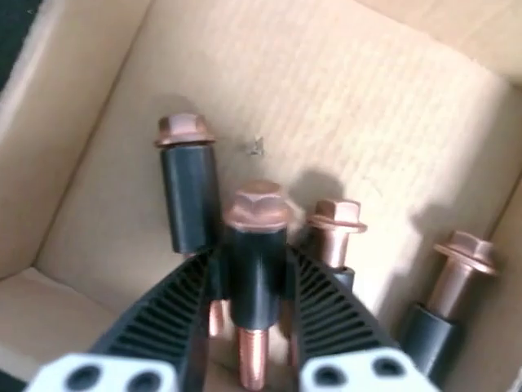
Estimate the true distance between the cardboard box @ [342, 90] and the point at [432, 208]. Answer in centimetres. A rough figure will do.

5

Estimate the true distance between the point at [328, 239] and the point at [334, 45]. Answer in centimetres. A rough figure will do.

7

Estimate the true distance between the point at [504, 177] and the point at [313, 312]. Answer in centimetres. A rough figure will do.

8

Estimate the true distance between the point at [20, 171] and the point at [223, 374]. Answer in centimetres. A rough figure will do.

10

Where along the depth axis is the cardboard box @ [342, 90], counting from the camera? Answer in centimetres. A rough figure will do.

13

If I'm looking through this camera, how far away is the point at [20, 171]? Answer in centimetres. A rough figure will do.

11

